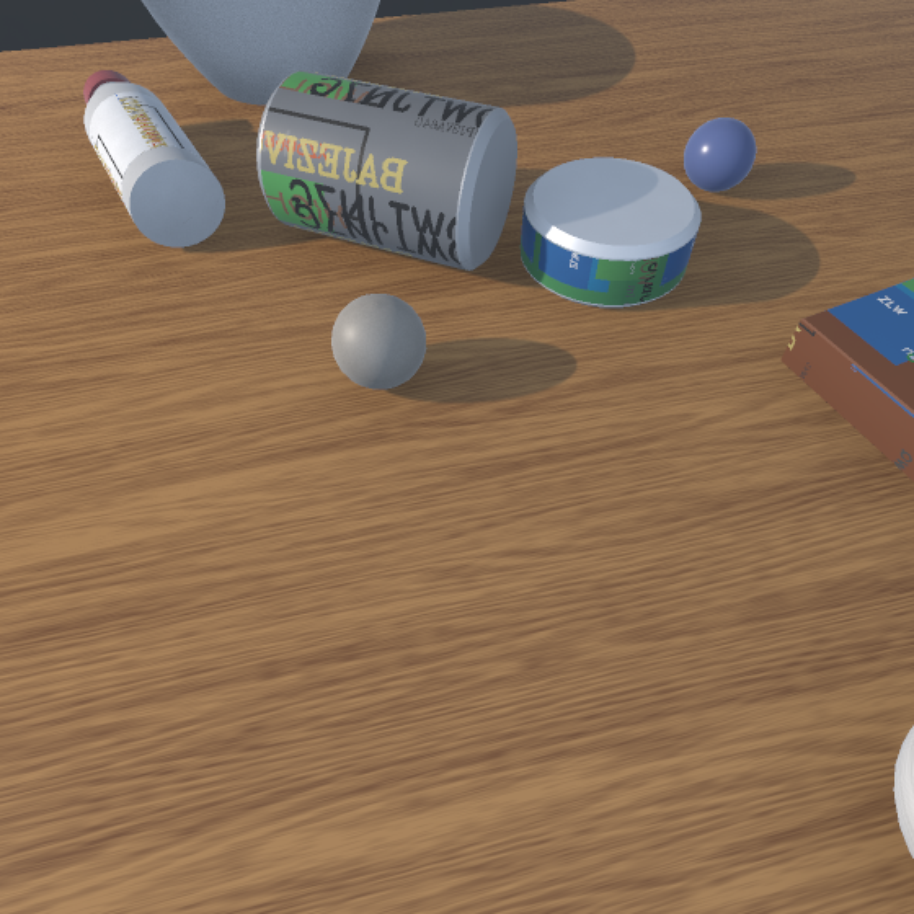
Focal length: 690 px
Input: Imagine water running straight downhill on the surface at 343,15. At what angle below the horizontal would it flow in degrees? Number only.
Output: 70
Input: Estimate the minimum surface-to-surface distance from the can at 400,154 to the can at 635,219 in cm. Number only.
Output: 1.1
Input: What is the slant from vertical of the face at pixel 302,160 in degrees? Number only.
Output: 27
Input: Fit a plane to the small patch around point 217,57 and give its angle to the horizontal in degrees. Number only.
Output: 63
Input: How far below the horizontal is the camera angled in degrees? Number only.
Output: 52
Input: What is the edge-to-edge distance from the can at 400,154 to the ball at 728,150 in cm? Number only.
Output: 10.6
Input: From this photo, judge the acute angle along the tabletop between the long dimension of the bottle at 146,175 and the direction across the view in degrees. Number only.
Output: 59
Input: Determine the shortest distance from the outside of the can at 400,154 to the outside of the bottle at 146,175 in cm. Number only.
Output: 2.7
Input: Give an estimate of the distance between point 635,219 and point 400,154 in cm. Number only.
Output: 11.2
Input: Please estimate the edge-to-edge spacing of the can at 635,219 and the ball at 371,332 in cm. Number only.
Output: 7.5
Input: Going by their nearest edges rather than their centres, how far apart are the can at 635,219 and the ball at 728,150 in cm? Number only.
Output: 3.9
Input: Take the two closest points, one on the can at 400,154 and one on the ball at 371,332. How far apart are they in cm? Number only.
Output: 4.2
